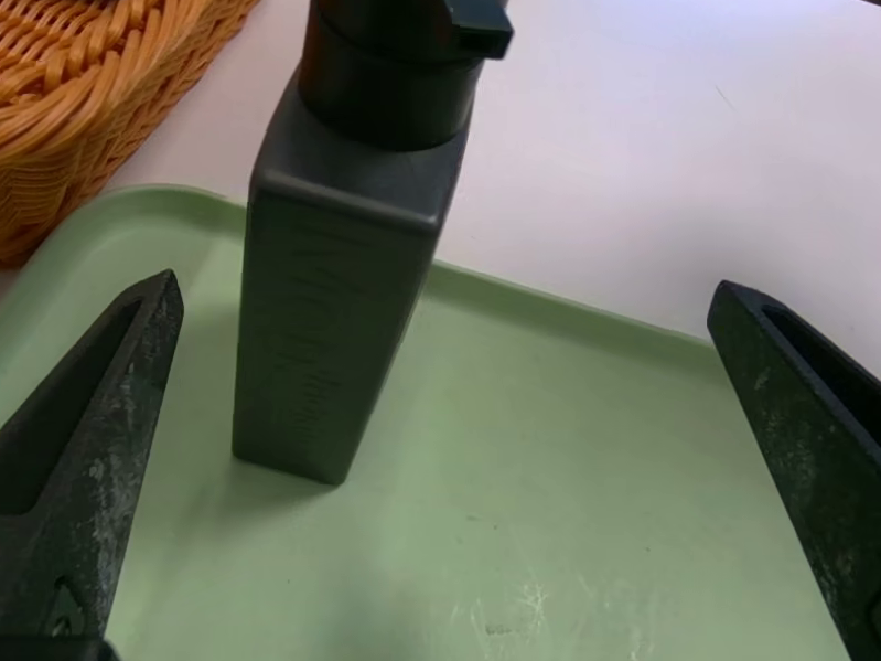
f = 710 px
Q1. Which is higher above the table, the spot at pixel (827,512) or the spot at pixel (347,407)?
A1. the spot at pixel (827,512)

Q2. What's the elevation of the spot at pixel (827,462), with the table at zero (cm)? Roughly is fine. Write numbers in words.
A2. eleven centimetres

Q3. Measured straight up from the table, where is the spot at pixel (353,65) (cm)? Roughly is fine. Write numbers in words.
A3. twelve centimetres

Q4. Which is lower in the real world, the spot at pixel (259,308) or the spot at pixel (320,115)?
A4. the spot at pixel (259,308)

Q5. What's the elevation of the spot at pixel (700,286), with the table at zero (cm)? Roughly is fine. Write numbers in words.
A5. zero centimetres

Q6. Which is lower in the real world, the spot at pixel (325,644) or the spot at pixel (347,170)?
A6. the spot at pixel (325,644)

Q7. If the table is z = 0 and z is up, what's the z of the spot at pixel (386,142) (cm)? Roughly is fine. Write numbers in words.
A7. eleven centimetres

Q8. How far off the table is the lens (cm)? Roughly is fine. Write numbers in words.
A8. eighteen centimetres

